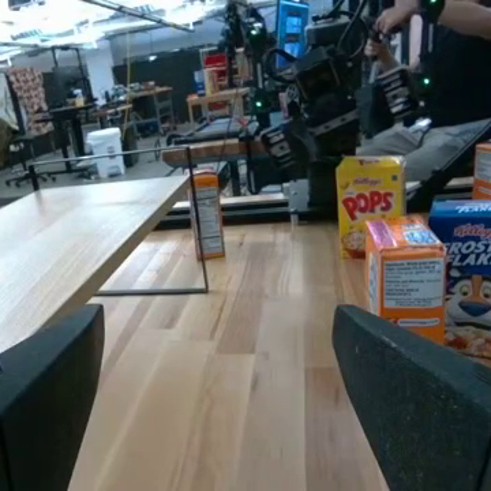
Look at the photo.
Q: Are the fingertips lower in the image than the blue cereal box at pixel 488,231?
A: yes
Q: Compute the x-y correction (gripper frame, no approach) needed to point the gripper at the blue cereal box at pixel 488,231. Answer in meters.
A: right: 0.214, down: 0.042
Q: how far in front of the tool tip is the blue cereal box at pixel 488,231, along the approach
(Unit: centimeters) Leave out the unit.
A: 21.3
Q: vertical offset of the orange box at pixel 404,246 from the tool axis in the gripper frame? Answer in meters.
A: down: 0.043
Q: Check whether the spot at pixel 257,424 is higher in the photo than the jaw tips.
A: no
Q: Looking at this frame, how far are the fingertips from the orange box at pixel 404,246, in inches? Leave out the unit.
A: 9.1
